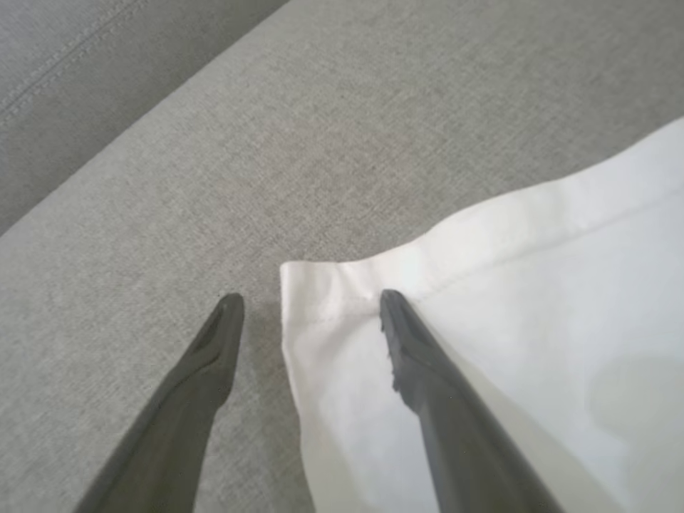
Distance from the white sleeve @ (531, 299) to point (288, 302)? -> 0.065 m.
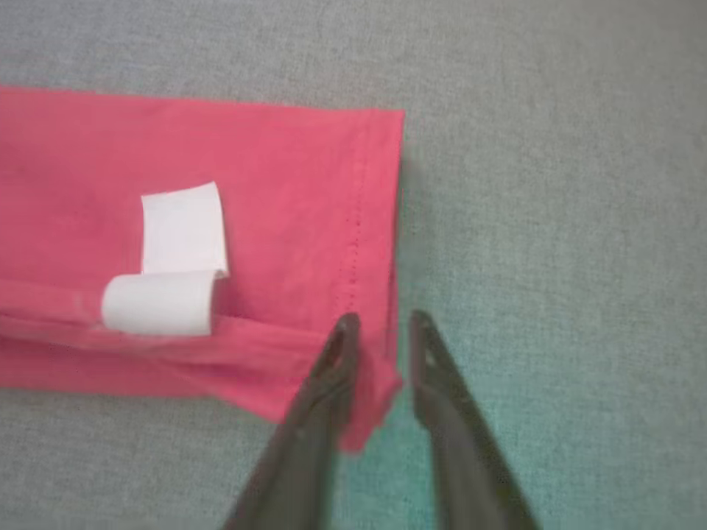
Distance from the white label @ (183, 228) to point (562, 384)? -> 0.151 m.
